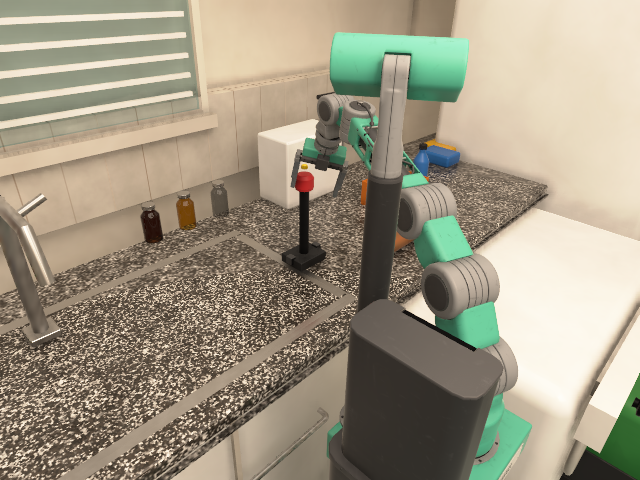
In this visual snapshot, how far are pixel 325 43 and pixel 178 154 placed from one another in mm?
985

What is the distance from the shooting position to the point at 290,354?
1102 mm

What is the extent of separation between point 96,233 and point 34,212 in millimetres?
298

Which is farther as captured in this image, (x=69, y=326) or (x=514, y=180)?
(x=514, y=180)

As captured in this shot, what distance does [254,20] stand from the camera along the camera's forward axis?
1947 mm

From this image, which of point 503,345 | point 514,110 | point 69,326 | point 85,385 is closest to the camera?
point 503,345

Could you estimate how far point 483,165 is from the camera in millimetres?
2220

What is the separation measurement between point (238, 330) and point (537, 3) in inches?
67.02

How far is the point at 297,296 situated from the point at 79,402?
0.579 m

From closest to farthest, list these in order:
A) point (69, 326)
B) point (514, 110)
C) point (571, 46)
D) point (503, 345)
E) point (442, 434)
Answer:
point (442, 434), point (503, 345), point (69, 326), point (571, 46), point (514, 110)

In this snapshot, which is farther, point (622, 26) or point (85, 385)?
point (622, 26)

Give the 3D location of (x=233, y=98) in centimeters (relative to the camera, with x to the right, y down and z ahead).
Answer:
(-35.2, -57.7, 189.2)

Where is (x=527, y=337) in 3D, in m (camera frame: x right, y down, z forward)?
(0.561, 0.264, 1.255)

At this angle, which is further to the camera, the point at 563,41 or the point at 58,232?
the point at 563,41

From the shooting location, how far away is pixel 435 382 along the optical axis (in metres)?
0.557

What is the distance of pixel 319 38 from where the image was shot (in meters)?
2.246

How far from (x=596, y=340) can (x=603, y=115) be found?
99.6cm

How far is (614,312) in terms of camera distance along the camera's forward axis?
136.4 centimetres

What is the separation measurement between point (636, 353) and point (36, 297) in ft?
4.919

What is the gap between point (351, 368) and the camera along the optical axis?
667 millimetres

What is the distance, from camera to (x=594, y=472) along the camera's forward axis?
5.550 feet

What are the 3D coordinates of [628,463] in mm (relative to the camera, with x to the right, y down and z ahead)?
(1126, 816, 1695)

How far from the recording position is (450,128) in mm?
2273
